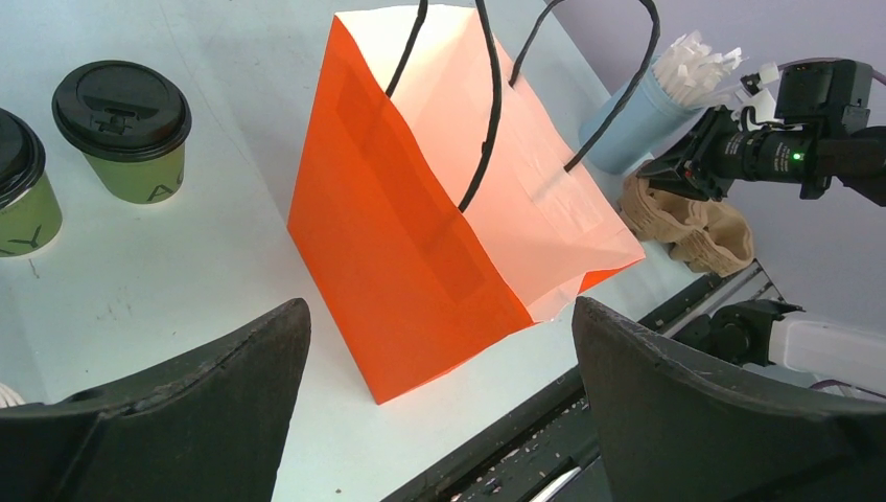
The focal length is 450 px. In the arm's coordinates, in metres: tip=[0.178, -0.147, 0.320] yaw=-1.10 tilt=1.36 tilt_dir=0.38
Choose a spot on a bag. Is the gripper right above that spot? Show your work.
Bag: pixel (438, 277)
Going straight down, the gripper lands at: (312, 416)
Error right in the picture ≈ 0.038 m
Error up in the picture ≈ 0.057 m
Picture right, in the arm's axes = (cos(yaw), sin(yaw)) = (cos(-1.10), sin(-1.10)) = (0.454, -0.891)
Picture up, in the arm's axes = (-sin(yaw), cos(yaw)) = (0.891, 0.454)
Move = error right × picture right + error up × picture up = 0.038 × (0.454, -0.891) + 0.057 × (0.891, 0.454) = (0.068, -0.008) m
Goal = tip + move = (0.178, -0.147) + (0.068, -0.008) = (0.246, -0.155) m
Distance to move = √(0.068² + (-0.008)²) = 0.068 m
Lined up (within 0.02 m)? 0.068 ≥ 0.02, so no
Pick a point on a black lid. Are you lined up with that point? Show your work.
Black lid: pixel (121, 114)
Going straight down, the gripper lands at: (312, 416)
Error right in the picture ≈ -0.182 m
Error up in the picture ≈ 0.197 m
Picture right, in the arm's axes = (cos(yaw), sin(yaw)) = (cos(-1.10), sin(-1.10)) = (0.454, -0.891)
Picture up, in the arm's axes = (-sin(yaw), cos(yaw)) = (0.891, 0.454)
Move = error right × picture right + error up × picture up = -0.182 × (0.454, -0.891) + 0.197 × (0.891, 0.454) = (0.093, 0.252) m
Goal = tip + move = (0.178, -0.147) + (0.093, 0.252) = (0.271, 0.105) m
Distance to move = √(0.093² + 0.252²) = 0.269 m
Lined up (within 0.02 m)? 0.269 ≥ 0.02, so no
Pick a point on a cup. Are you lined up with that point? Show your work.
Cup: pixel (28, 204)
Going straight down, the gripper lands at: (312, 416)
Error right in the picture ≈ -0.225 m
Error up in the picture ≈ 0.125 m
Picture right, in the arm's axes = (cos(yaw), sin(yaw)) = (cos(-1.10), sin(-1.10)) = (0.454, -0.891)
Picture up, in the arm's axes = (-sin(yaw), cos(yaw)) = (0.891, 0.454)
Move = error right × picture right + error up × picture up = -0.225 × (0.454, -0.891) + 0.125 × (0.891, 0.454) = (0.009, 0.257) m
Goal = tip + move = (0.178, -0.147) + (0.009, 0.257) = (0.187, 0.110) m
Distance to move = √(0.009² + 0.257²) = 0.257 m
Lined up (within 0.02 m)? 0.257 ≥ 0.02, so no
